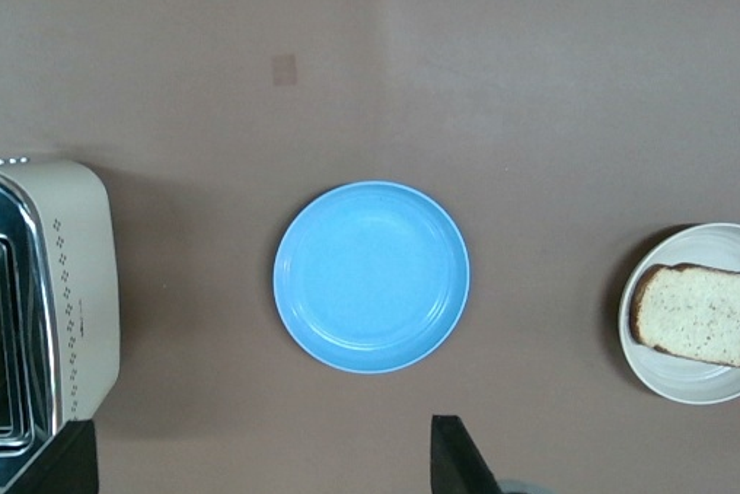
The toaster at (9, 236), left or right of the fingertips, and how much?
left 7.6 in
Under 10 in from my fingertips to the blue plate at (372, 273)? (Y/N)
N
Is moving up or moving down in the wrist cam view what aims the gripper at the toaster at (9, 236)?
up
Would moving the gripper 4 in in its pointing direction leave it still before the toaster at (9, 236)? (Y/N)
Y
